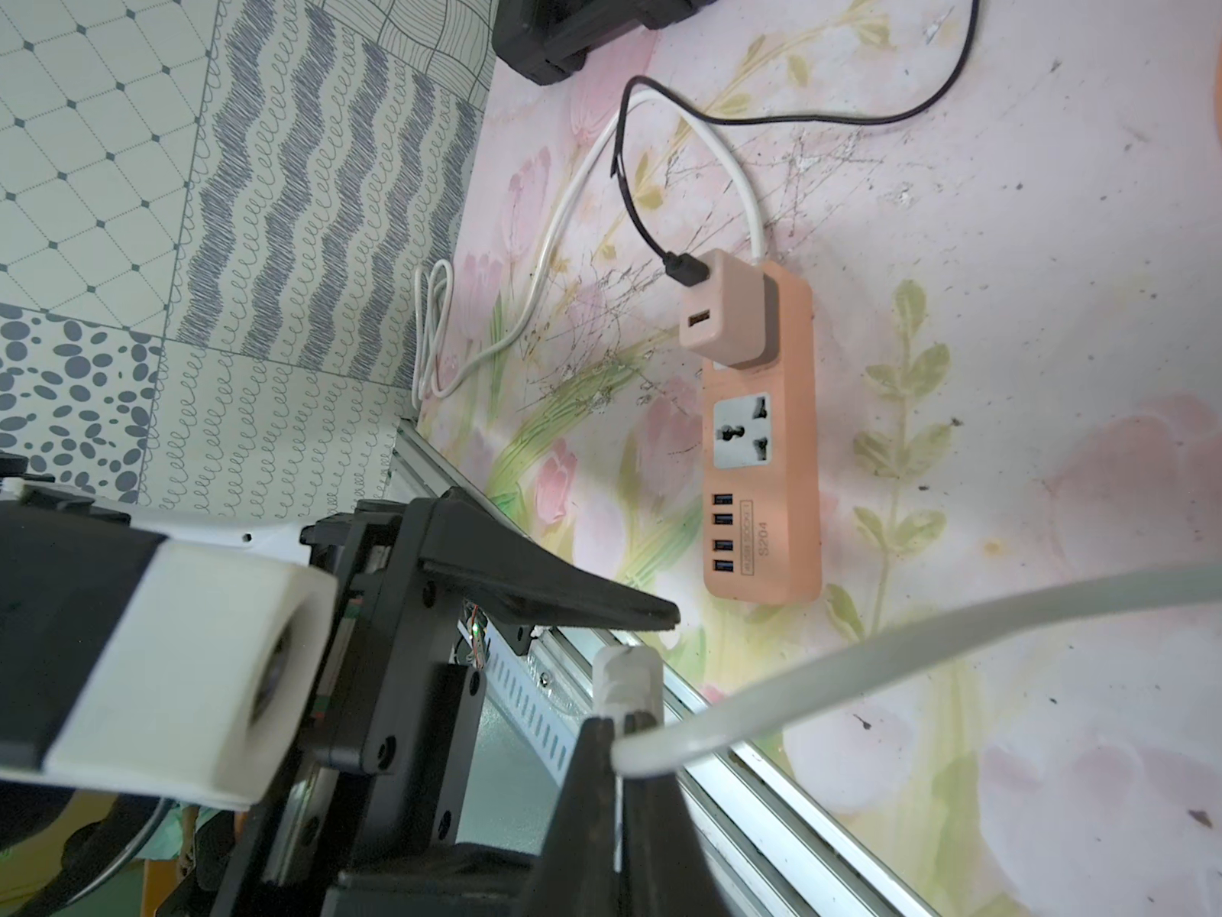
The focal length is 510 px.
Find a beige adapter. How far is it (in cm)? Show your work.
Position in the image: (750, 310)
Edges: (703, 428), (815, 424)
Span in the image = sqrt((815 - 703)^2 + (428 - 424)^2) = 112 px
True span ≈ 5.6 cm
Depth = focal length * true span / span in the image = 510 * 5.6 / 112 = 25.5 cm
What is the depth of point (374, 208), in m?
0.622
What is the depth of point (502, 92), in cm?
58.9
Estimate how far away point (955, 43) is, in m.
0.235
